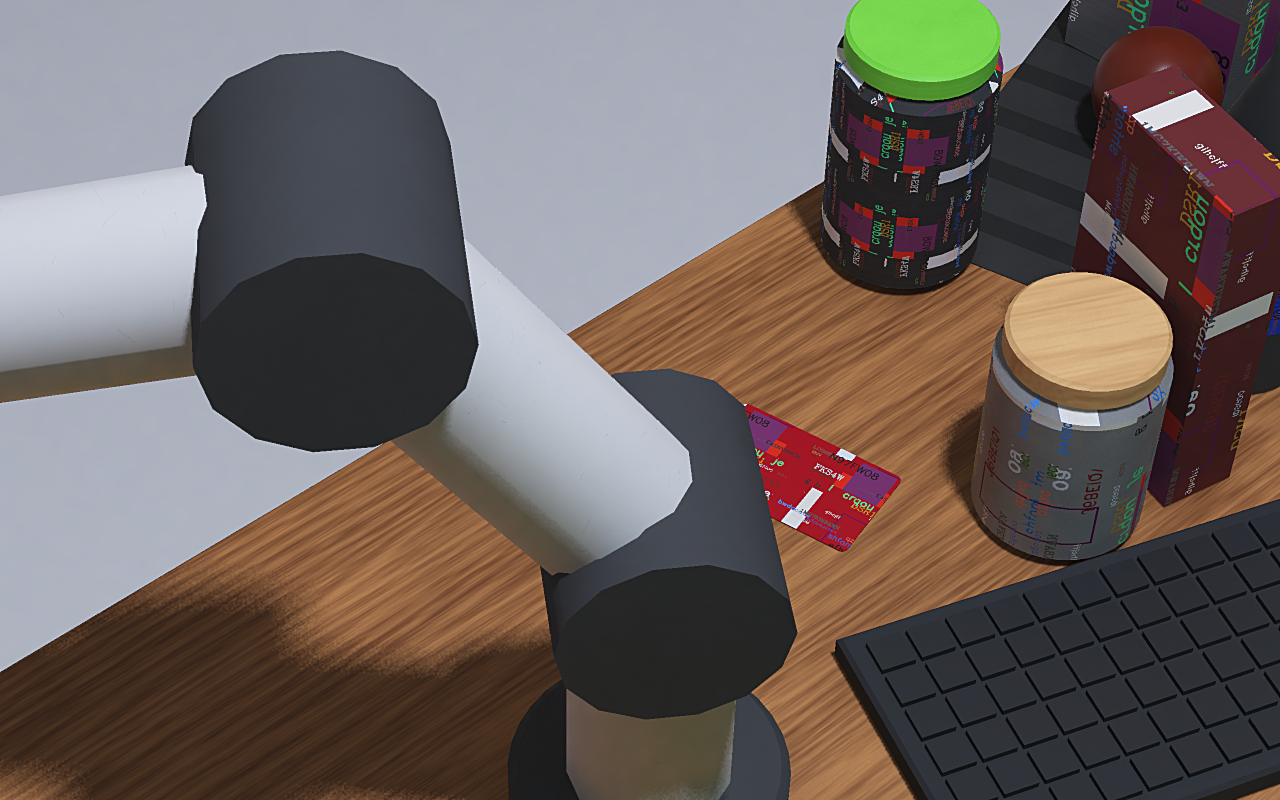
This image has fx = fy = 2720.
Input: Estimate the distance between the camera and the card located at (817, 482). [feet]
Output: 4.1 feet.
Input: In the actual world, the box located at (1190, 255) is how far from the spot at (774, 43)? [feet]
Output: 5.3 feet.
Input: How far does the camera sit from the spot at (71, 525)? [feet]
Output: 7.5 feet.
Input: the box located at (1190, 255) or the spot at (531, 81) nearer to camera
Output: The box located at (1190, 255).
Input: depth of the jar located at (1072, 415)
[feet]
Output: 3.8 feet.
Input: In terms of distance to the camera, which is greater: the spot at (1038, 748) or the spot at (1176, 63)?
Output: The spot at (1176, 63).
Input: Could you estimate how far the spot at (773, 503) is from the camera? [feet]
Output: 4.1 feet.
Input: Is the distance from the camera to the spot at (774, 43) greater than the distance to the spot at (551, 743)?
Output: Yes.
